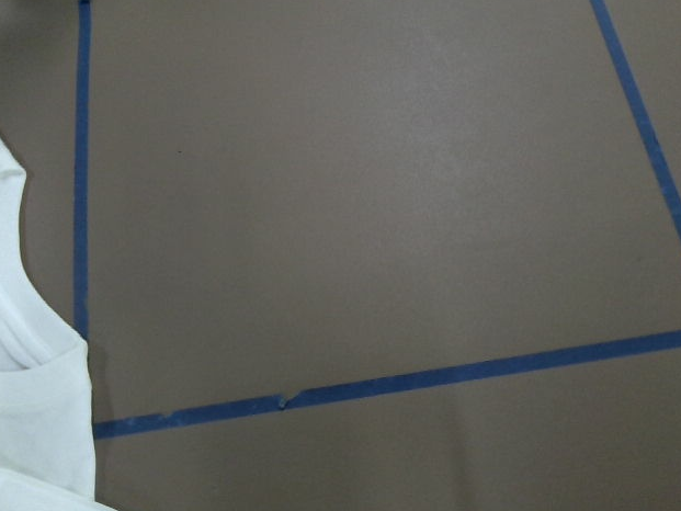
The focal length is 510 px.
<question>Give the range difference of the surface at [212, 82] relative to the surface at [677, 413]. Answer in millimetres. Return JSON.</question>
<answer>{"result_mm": 99}</answer>
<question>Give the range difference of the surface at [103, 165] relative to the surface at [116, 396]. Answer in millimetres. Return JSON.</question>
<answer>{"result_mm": 54}</answer>
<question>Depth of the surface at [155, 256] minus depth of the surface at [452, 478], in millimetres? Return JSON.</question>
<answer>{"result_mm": 59}</answer>
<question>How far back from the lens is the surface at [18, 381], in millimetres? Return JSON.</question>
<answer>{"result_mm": 324}</answer>
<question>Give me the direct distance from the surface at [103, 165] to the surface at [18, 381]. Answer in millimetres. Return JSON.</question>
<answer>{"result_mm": 158}</answer>
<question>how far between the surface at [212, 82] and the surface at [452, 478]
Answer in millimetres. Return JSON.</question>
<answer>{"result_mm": 320}</answer>
